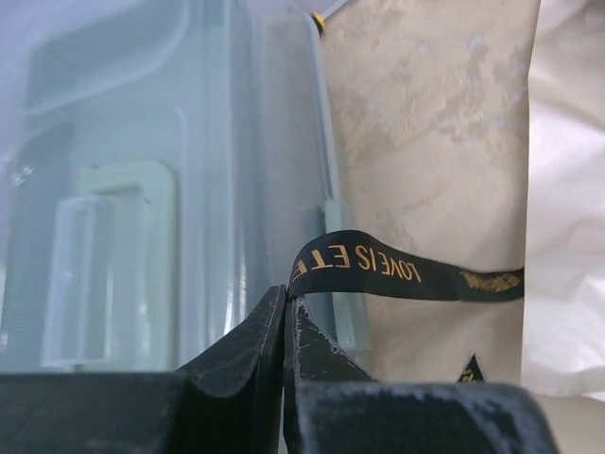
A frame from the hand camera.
How far is the spot at (76, 55) from me, looking through this camera? Tell me briefly. Maybe 246mm.
I want to know how far the spot at (351, 279) is from the camera. Tell me briefly. It's roughly 165mm from the lens.
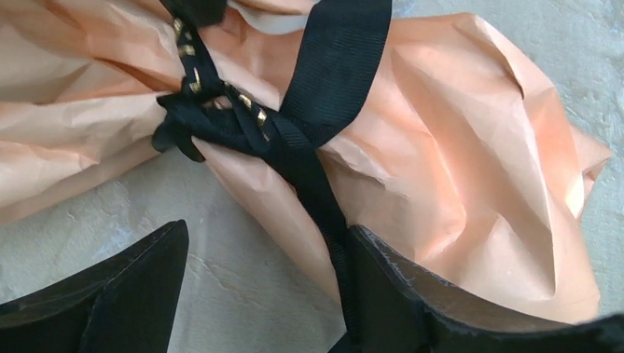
How far is the spot at (240, 262) from me, looking through this camera? Tell me briefly. Maybe 172mm.
I want to know how far the spot at (577, 6) is from the camera. Tell me briefly. It's roughly 209mm from the lens.
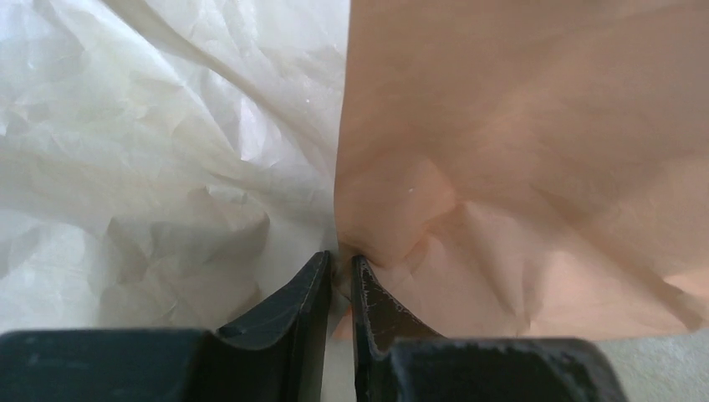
How far is the spot at (613, 328) from me, looking through this camera? Tell me briefly. Maybe 118mm.
I want to know how far the spot at (486, 68) is from the camera. Tell me briefly. It's roughly 122mm from the lens.
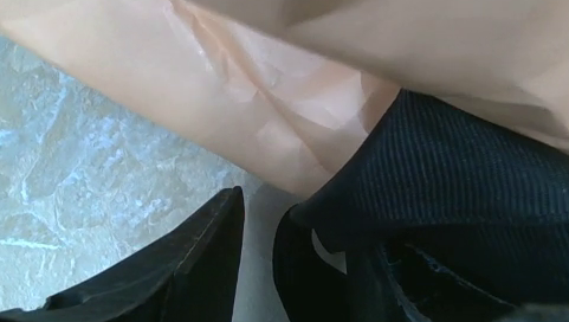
How far is the spot at (385, 1) from me, looking through this camera? Tell me briefly. Maybe 92mm.
I want to know how far the spot at (250, 69) is from the camera. Tell me briefly. It's roughly 111mm from the lens.
